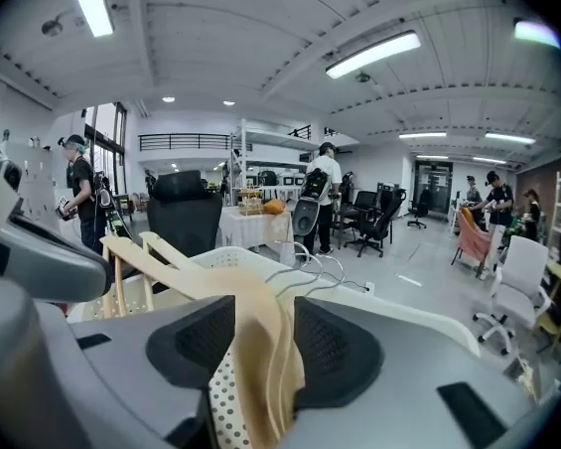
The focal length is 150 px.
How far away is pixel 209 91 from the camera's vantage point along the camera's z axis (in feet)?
6.729

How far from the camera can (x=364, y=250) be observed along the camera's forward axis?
91.63 inches

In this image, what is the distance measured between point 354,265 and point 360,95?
3145 mm

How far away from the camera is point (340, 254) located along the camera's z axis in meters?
2.216

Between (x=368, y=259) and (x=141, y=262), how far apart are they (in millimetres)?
2483

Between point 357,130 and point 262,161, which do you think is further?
point 357,130

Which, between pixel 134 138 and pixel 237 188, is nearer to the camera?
pixel 237 188

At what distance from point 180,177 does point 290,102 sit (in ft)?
10.456

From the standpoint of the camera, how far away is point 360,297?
0.495 feet

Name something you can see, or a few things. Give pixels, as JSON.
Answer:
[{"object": "hooks", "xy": [321, 271]}]

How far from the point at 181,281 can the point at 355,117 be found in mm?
4578

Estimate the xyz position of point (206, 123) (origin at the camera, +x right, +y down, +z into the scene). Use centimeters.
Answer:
(-362.0, -506.7, 611.9)

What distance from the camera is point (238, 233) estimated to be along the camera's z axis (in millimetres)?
1278

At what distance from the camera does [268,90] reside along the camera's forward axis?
2.123 meters

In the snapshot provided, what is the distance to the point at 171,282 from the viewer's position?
13.6cm

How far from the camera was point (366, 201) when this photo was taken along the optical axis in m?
3.063

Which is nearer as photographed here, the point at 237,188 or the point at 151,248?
the point at 151,248

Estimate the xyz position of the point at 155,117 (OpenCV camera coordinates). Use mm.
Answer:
(-5700, -5031, 4705)
